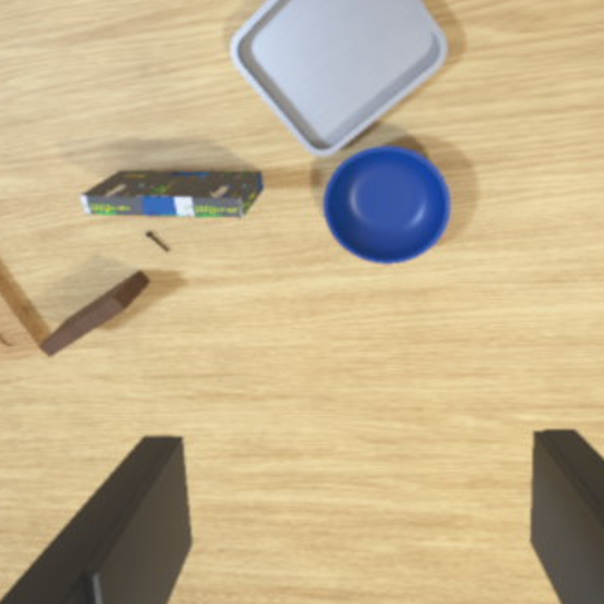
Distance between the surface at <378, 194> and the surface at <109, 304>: 9 inches
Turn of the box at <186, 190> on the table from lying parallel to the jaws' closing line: 0 deg
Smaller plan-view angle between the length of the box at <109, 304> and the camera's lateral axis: 37 deg
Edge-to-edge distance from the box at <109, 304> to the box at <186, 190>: 3 inches
